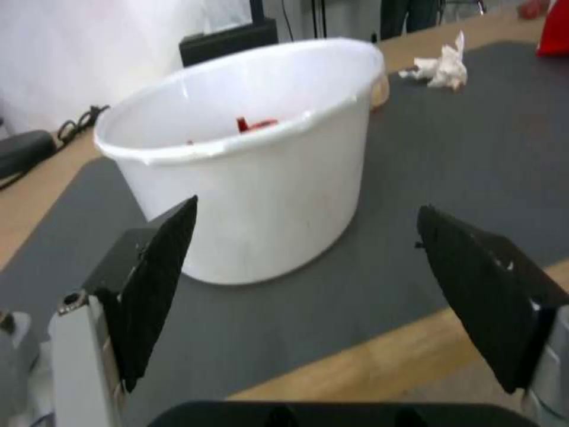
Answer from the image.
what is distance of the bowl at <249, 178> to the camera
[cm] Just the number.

15.5

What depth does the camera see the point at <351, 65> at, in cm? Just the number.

25.8

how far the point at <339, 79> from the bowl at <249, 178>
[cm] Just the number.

16.1

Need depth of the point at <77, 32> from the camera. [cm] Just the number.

61.9

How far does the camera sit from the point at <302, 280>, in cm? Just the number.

20.2

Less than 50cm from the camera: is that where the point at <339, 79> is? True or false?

true

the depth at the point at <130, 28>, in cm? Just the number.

63.7

